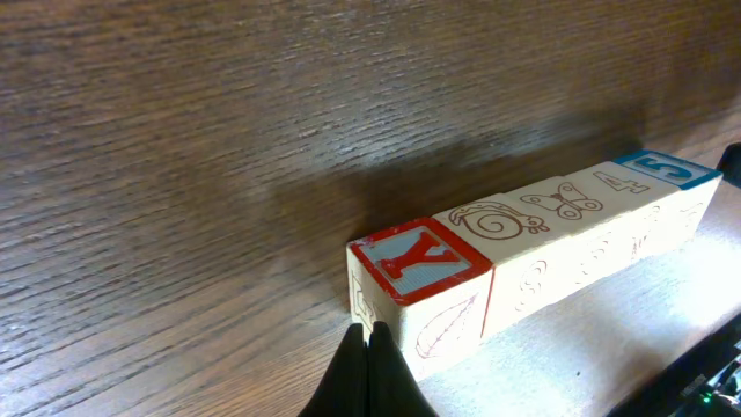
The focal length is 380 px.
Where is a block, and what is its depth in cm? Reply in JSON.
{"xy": [418, 271], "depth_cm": 9.8}
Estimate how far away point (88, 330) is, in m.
0.085
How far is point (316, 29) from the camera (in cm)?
8.0
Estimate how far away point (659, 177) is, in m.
0.143
